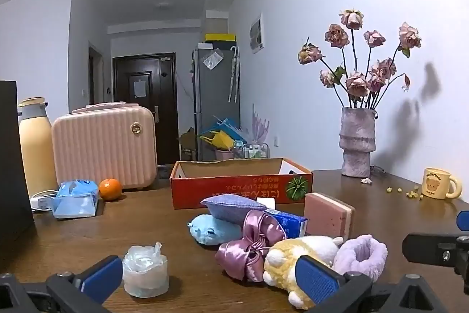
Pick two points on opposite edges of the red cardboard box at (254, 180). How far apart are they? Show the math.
True span ≈ 32.6 cm
Edge pixels: (171, 185), (312, 178)
Span in the image = √((312 − 171)² + (185 − 178)²) = 141 px
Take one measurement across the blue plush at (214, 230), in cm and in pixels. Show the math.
True span ≈ 4.4 cm
Edge pixels: (214, 217), (214, 245)
Span in the image = 245 − 217 = 28 px
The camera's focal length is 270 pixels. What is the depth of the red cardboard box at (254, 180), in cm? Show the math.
Depth = focal length × true span / span in the image = 270 × 32.6 / 141 = 62.4 cm
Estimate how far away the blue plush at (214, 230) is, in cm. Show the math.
Depth = focal length × true span / span in the image = 270 × 4.4 / 28 = 42.4 cm
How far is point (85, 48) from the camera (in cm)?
299.6
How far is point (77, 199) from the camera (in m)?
0.554
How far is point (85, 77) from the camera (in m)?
3.095
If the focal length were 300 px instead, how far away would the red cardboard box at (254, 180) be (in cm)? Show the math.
Depth = focal length × true span / span in the image = 300 × 32.6 / 141 = 69.4 cm
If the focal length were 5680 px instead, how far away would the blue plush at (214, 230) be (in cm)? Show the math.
Depth = focal length × true span / span in the image = 5680 × 4.4 / 28 = 892.6 cm
